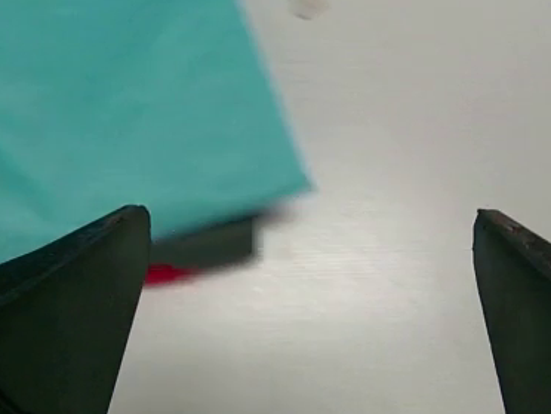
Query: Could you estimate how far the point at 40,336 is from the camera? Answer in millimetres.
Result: 102
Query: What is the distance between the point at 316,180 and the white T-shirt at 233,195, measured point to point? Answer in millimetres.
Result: Not visible
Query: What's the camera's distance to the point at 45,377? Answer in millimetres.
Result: 105
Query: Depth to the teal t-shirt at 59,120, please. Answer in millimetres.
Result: 343
